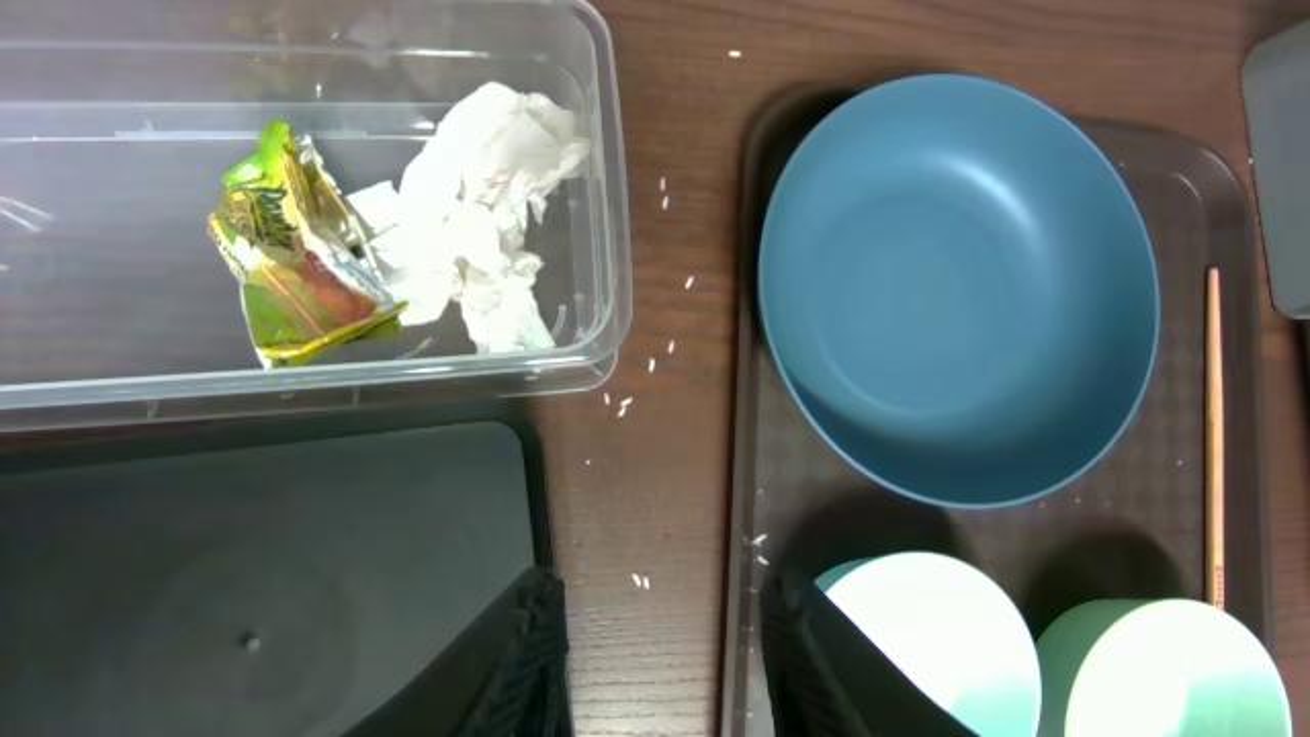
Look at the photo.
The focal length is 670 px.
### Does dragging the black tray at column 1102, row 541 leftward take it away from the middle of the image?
no

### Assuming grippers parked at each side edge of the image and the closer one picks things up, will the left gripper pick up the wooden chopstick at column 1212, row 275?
no

